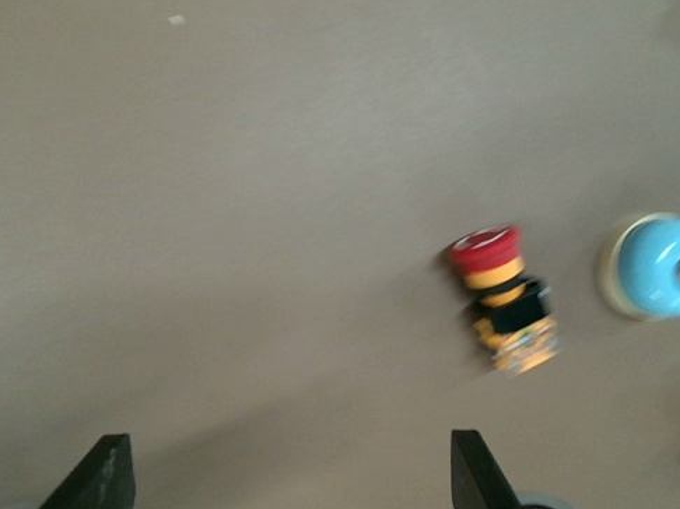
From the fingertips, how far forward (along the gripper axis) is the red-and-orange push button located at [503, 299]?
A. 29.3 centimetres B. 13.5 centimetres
B.
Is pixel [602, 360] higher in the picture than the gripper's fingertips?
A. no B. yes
B.
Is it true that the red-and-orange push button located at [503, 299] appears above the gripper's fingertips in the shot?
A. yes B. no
A.
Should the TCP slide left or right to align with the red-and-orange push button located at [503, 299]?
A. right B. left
A.
